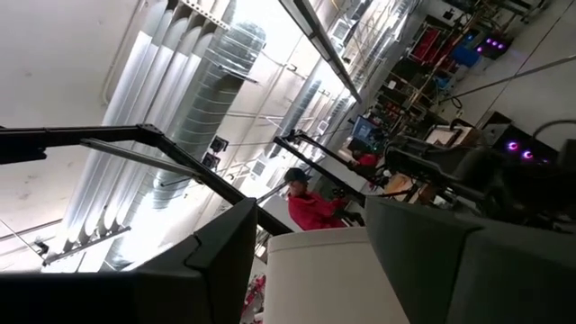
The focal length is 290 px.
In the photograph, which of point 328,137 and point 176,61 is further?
point 328,137

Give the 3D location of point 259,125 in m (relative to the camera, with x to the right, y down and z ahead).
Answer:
(-0.442, -0.566, 4.800)

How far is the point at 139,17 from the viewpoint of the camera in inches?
85.79

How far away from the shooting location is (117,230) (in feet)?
8.65

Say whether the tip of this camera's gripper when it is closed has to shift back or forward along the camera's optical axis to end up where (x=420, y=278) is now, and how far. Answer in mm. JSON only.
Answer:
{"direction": "back", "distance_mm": 39}

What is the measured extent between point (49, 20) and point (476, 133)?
2.60 m

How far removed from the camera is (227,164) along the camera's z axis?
459.9 cm

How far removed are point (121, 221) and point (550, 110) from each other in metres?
4.12

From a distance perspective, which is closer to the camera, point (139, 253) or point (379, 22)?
point (139, 253)

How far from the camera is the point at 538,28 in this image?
4.15 metres

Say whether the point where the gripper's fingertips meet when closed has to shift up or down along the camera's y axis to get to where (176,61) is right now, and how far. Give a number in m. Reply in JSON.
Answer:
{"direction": "up", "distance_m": 0.721}

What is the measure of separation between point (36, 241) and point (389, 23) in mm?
5603

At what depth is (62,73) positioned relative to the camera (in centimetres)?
194.2

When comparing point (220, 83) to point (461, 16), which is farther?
point (461, 16)

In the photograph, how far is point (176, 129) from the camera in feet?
8.68

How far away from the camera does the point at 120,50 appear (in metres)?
2.20

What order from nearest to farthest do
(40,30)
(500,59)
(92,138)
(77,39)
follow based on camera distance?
(92,138) < (40,30) < (77,39) < (500,59)

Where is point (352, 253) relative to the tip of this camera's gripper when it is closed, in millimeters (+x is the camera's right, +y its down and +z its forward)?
(51, 68, 163)

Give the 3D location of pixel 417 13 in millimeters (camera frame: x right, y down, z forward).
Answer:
(2313, -2605, 5142)

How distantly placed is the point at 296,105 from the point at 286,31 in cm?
154.2

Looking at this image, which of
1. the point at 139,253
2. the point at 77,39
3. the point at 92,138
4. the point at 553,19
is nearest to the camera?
the point at 92,138

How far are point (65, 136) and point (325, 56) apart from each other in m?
3.55

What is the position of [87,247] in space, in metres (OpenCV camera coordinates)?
(-1.600, 0.707, 2.333)

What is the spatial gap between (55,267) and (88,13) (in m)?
1.83

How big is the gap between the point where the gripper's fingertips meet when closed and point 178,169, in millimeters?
780

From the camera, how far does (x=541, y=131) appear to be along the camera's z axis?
262.7cm

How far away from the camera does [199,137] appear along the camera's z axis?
9.594 feet
